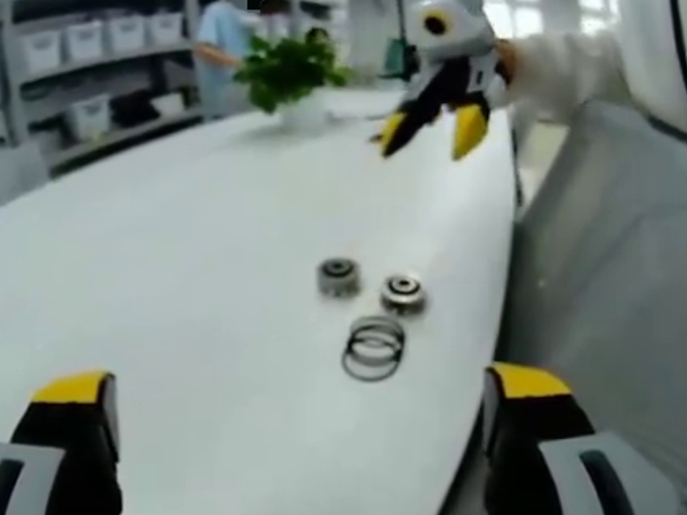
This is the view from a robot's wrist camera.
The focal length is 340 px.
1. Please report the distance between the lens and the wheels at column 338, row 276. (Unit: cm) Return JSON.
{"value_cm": 31.4}
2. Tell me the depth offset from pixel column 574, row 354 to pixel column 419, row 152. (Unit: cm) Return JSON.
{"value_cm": 54.4}
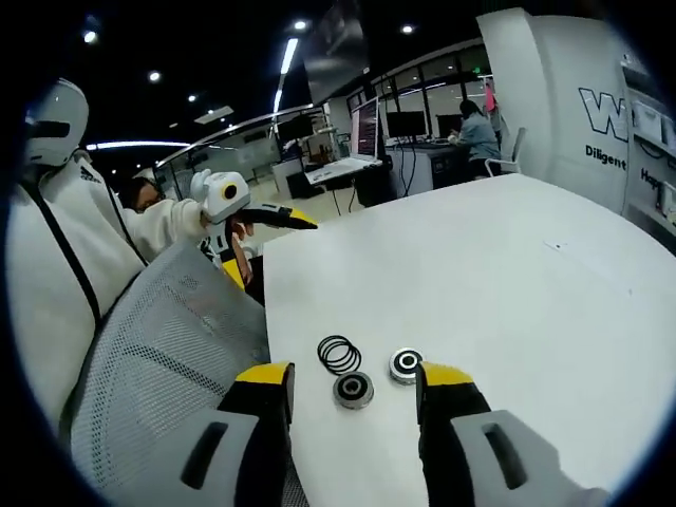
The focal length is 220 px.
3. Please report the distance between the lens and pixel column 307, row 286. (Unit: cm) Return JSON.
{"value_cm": 39.8}
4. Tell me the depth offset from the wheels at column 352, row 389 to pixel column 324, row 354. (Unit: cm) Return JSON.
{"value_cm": 6.7}
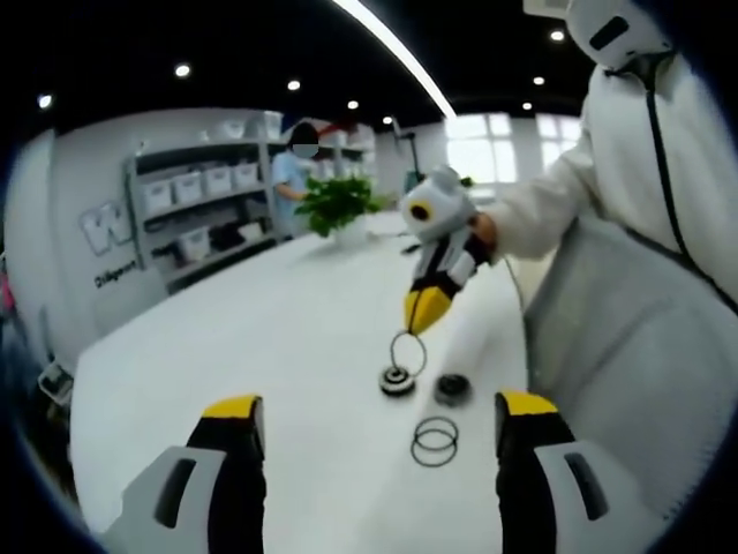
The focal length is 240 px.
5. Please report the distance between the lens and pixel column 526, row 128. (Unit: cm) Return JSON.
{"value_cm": 347.2}
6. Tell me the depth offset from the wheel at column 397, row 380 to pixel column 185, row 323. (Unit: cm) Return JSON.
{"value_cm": 25.7}
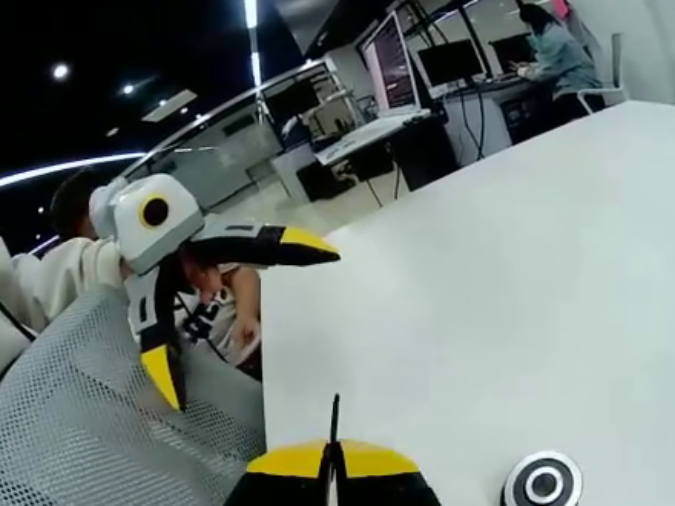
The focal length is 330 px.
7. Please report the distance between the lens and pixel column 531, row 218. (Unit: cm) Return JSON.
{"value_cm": 33.6}
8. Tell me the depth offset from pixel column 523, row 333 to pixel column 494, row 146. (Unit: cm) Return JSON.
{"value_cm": 165.0}
